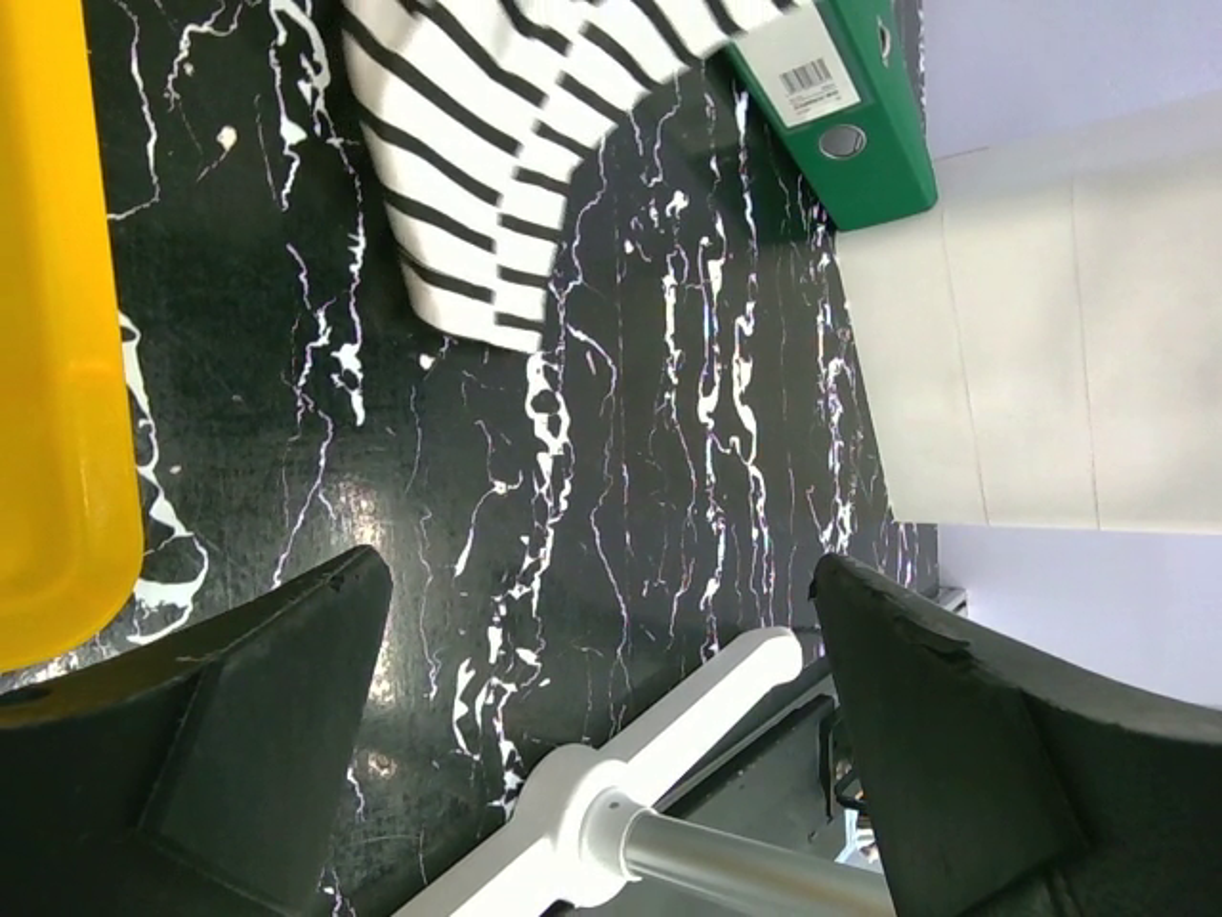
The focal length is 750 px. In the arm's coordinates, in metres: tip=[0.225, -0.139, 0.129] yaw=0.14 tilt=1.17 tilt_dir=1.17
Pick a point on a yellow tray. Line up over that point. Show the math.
Yellow tray: pixel (69, 501)
Spot straight below the gripper: (292, 535)
Gap right in the picture ~ -0.074 m
Gap up in the picture ~ 0.011 m
Picture right, in the arm's axes = (cos(yaw), sin(yaw)) = (cos(0.14), sin(0.14)) = (0.990, 0.140)
Picture up, in the arm's axes = (-sin(yaw), cos(yaw)) = (-0.140, 0.990)
Move = gap right * picture right + gap up * picture up = -0.074 * (0.990, 0.140) + 0.011 * (-0.140, 0.990) = (-0.075, 0.001) m
Goal = tip + move = (0.225, -0.139) + (-0.075, 0.001) = (0.150, -0.138) m
Distance to move = sqrt((-0.075)**2 + 0.001**2) = 0.075 m
Lined up to begin with (within 0.02 m)? 0.075 >= 0.02, so no
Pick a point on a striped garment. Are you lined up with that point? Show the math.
Striped garment: pixel (485, 96)
Spot straight below the gripper: (292, 535)
Gap right in the picture ~ 0.040 m
Gap up in the picture ~ 0.143 m
Picture right, in the arm's axes = (cos(yaw), sin(yaw)) = (cos(0.14), sin(0.14)) = (0.990, 0.140)
Picture up, in the arm's axes = (-sin(yaw), cos(yaw)) = (-0.140, 0.990)
Move = gap right * picture right + gap up * picture up = 0.040 * (0.990, 0.140) + 0.143 * (-0.140, 0.990) = (0.020, 0.147) m
Goal = tip + move = (0.225, -0.139) + (0.020, 0.147) = (0.245, 0.008) m
Distance to move = sqrt(0.020**2 + 0.147**2) = 0.148 m
Lined up (within 0.02 m)? 0.148 >= 0.02, so no
